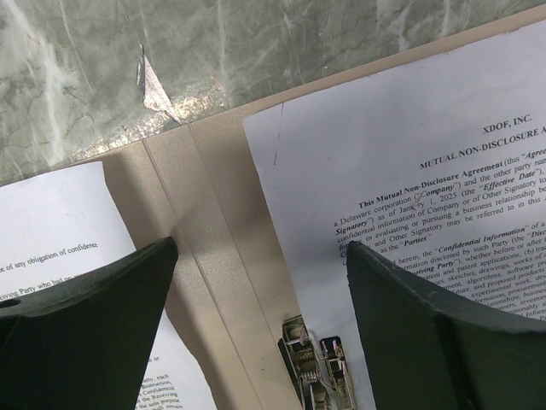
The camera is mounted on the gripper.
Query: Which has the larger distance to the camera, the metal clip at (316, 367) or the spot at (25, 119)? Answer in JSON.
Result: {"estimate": "metal clip at (316, 367)"}
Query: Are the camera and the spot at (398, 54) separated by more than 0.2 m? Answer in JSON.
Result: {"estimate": false}
